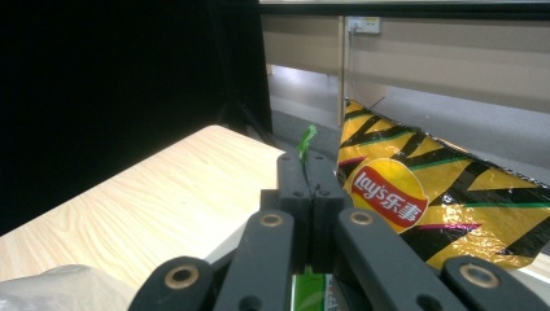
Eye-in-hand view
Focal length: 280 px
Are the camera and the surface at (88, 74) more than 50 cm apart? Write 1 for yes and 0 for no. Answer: 1
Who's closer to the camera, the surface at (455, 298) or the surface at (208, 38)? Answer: The surface at (455, 298).
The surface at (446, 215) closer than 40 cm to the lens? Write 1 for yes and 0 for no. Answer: 1
